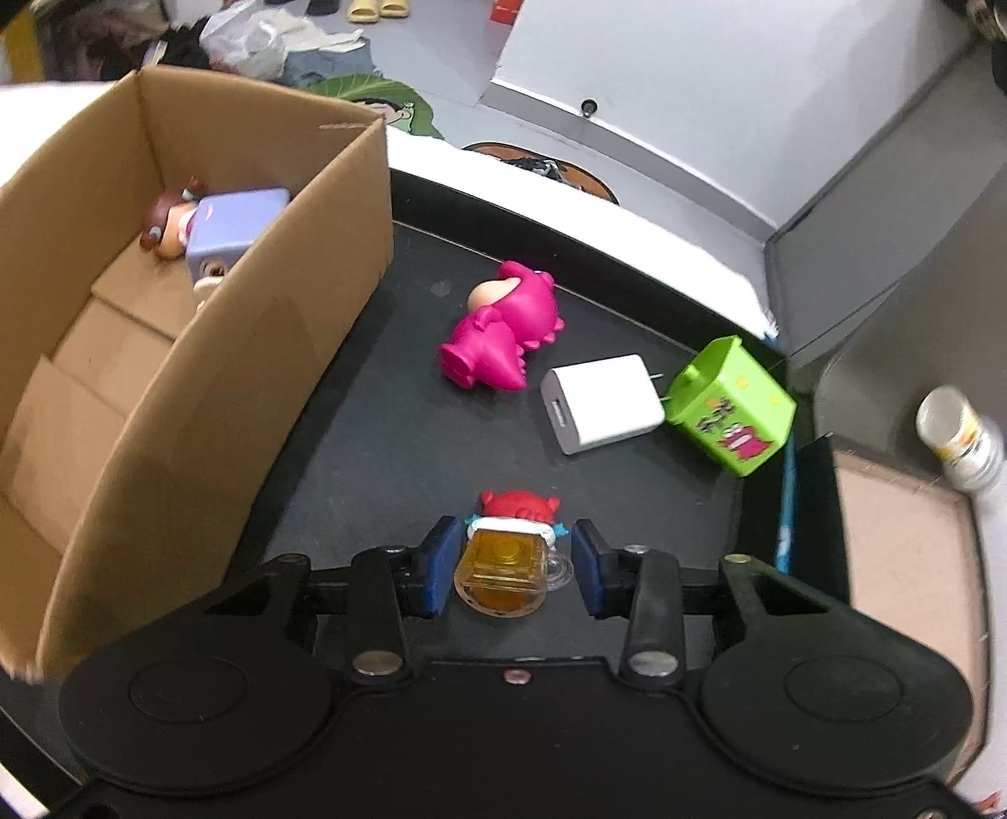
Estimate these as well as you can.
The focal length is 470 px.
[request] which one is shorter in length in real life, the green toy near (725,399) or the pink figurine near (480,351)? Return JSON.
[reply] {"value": "pink figurine"}
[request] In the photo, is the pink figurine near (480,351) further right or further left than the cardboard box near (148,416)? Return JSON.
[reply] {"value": "right"}
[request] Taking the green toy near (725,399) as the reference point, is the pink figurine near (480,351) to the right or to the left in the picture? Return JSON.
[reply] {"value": "left"}
